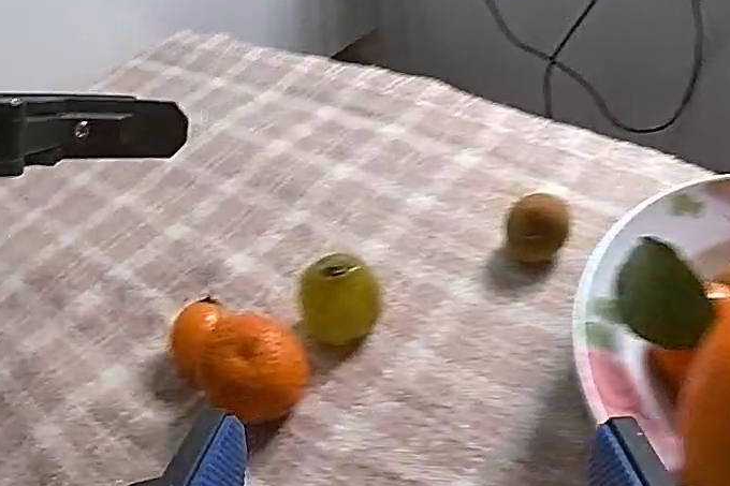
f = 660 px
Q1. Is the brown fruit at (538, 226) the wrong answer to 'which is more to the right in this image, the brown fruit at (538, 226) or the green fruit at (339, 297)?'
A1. No.

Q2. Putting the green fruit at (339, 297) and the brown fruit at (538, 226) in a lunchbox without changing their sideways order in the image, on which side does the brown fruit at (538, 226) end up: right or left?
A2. Right.

